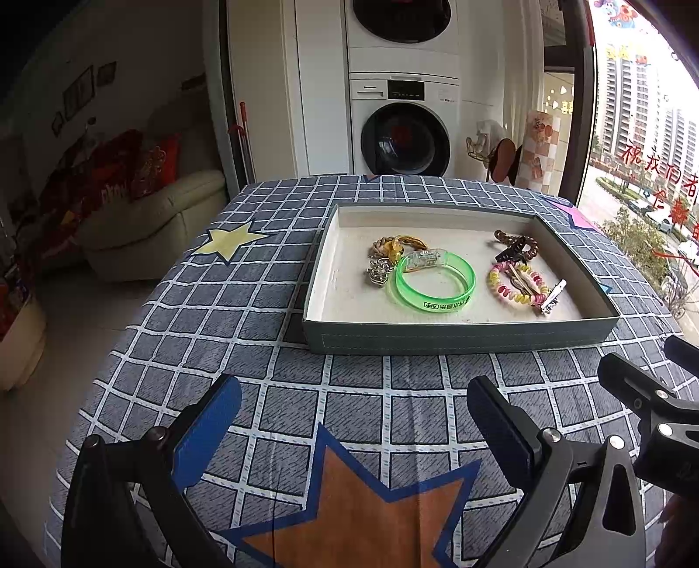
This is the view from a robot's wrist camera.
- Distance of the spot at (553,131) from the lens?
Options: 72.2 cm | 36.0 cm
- 72.2 cm
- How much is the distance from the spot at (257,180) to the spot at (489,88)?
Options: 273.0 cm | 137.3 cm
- 137.3 cm
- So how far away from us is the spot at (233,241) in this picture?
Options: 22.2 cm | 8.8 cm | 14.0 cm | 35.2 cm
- 35.2 cm
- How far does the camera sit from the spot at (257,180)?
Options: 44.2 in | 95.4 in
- 44.2 in
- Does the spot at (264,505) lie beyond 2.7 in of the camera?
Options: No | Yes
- Yes
